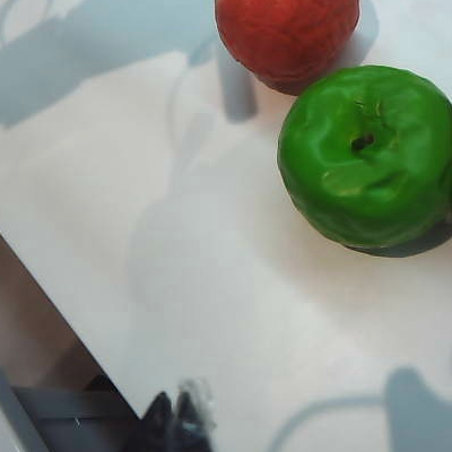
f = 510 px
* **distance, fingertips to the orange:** 19.5 centimeters
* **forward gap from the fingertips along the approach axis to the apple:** 12.1 centimeters
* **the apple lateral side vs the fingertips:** right
